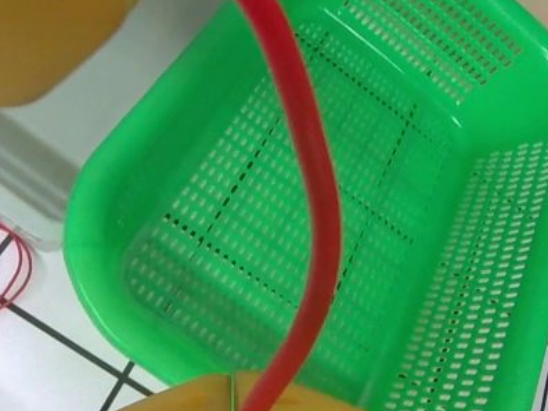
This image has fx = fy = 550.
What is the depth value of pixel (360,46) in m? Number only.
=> 0.474
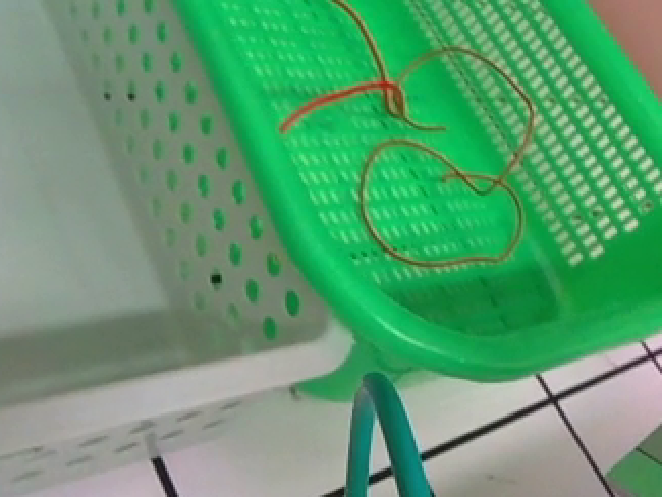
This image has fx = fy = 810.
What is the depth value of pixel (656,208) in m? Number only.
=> 0.403
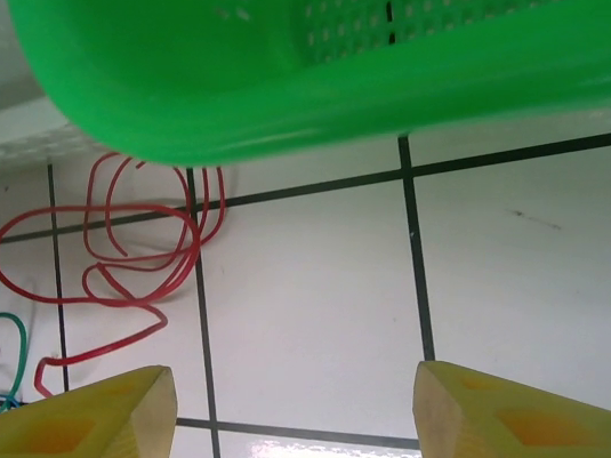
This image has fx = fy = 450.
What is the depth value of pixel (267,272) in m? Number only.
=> 0.194
